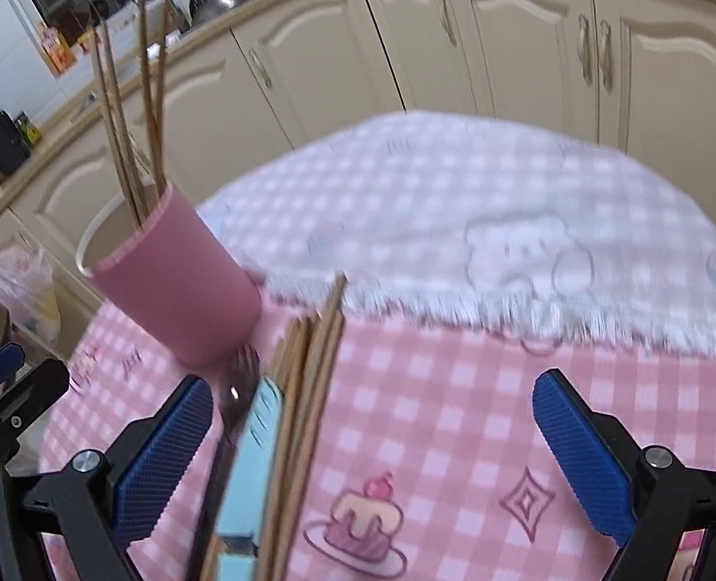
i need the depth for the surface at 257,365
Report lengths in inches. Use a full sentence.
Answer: Along the camera's viewing axis, the surface at 257,365 is 9.8 inches out.
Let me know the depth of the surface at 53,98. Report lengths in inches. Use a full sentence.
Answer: Seen from the camera, the surface at 53,98 lies at a depth of 45.0 inches.
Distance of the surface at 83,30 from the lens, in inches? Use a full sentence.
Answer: The camera sees the surface at 83,30 at a depth of 43.3 inches.
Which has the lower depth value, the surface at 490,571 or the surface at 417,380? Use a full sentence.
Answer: Looking at the surface at 490,571 and the surface at 417,380, the camera sits closer to the surface at 490,571.
